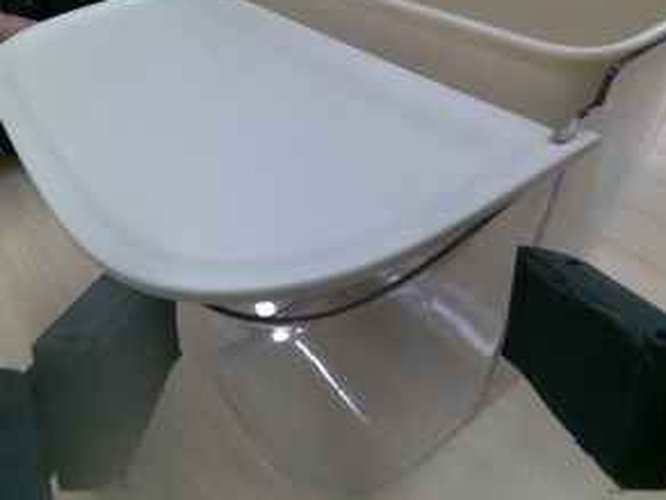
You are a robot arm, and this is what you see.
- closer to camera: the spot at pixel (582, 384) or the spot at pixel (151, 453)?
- The spot at pixel (582, 384).
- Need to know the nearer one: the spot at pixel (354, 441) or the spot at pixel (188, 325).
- The spot at pixel (354, 441).
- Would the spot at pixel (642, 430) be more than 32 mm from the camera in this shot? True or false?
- True.
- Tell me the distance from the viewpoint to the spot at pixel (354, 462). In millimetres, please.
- Approximately 182 mm.
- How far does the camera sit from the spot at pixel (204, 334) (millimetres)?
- Approximately 227 mm.
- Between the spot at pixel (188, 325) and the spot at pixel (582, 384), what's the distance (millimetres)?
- Approximately 185 mm.
